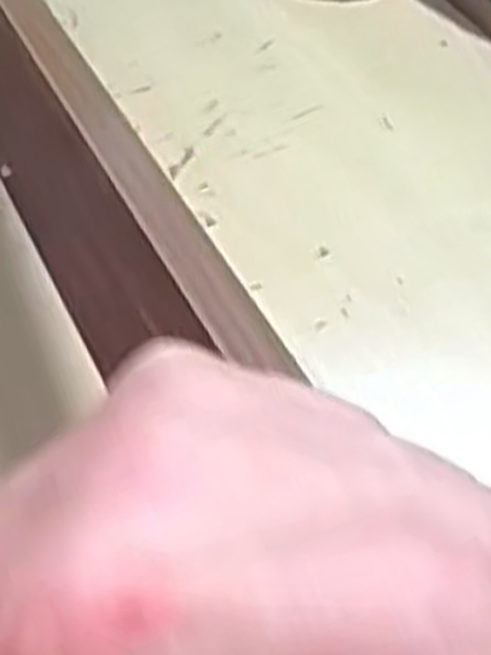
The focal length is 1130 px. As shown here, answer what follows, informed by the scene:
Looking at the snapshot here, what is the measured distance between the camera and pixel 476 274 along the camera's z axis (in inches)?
21.03

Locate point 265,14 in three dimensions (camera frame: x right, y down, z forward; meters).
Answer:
(0.011, -0.172, 0.612)

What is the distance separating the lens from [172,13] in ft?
1.996

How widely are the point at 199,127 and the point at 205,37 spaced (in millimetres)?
58

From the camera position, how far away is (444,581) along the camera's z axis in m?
0.146

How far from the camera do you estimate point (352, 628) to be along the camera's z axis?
142mm

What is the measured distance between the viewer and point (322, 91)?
1.926 ft

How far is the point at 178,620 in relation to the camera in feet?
0.461

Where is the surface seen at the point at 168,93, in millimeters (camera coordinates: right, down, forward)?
(-40, -123, 589)

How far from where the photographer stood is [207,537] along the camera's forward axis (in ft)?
0.494

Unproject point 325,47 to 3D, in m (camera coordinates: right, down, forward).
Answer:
(0.043, -0.152, 0.601)

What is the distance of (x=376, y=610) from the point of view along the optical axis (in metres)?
0.143

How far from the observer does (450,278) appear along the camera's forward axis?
0.536 meters
